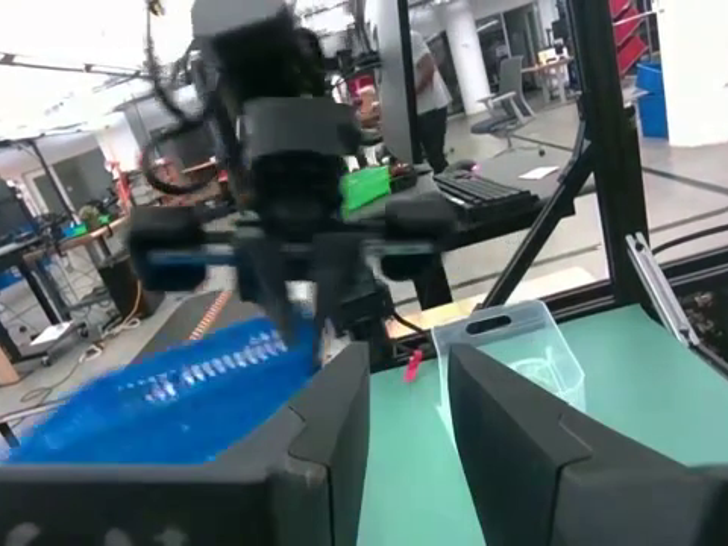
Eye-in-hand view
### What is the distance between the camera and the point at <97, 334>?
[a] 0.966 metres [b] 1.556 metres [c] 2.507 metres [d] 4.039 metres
[d]

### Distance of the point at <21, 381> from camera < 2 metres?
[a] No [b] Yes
[a]

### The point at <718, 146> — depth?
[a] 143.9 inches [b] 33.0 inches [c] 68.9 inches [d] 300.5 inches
[a]

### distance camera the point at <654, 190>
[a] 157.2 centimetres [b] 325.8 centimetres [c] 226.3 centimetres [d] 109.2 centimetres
[b]

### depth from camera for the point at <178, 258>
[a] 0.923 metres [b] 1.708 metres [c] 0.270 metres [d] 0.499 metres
[c]

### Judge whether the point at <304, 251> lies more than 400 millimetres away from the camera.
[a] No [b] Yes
[a]

